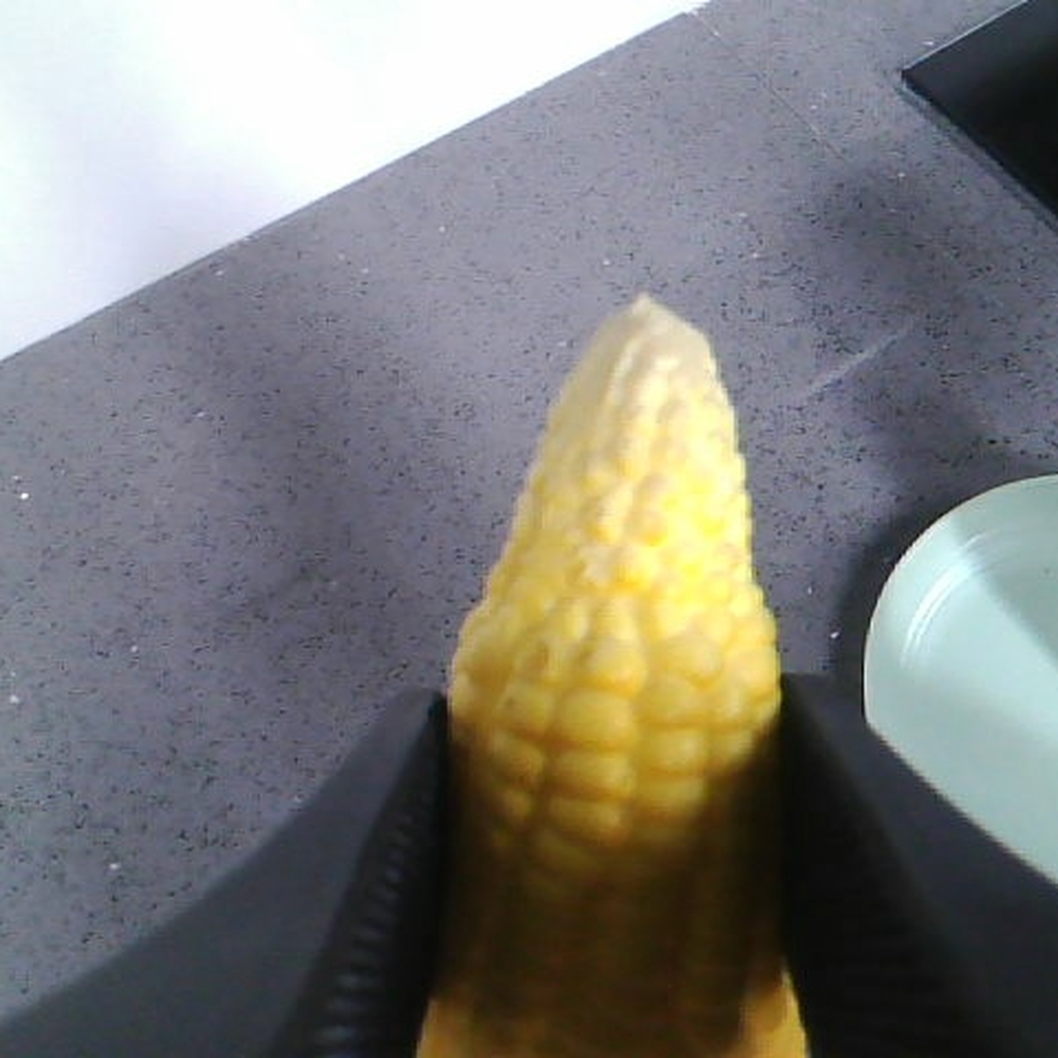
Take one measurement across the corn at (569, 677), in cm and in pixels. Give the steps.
True size ≈ 3.2 cm
Opposite edges: (452, 677), (776, 677)
Apparent size = 776 − 452 = 324 px
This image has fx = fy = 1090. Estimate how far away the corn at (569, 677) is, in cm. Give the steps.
Depth = focal length × true size ÷ apparent size = 1090 × 3.2 ÷ 324 = 10.8 cm
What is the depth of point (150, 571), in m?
0.45
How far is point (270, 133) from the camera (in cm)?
49.2
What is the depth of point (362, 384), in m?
0.49
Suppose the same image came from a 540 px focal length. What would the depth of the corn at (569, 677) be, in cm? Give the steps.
Depth = focal length × true size ÷ apparent size = 540 × 3.2 ÷ 324 = 5.3 cm
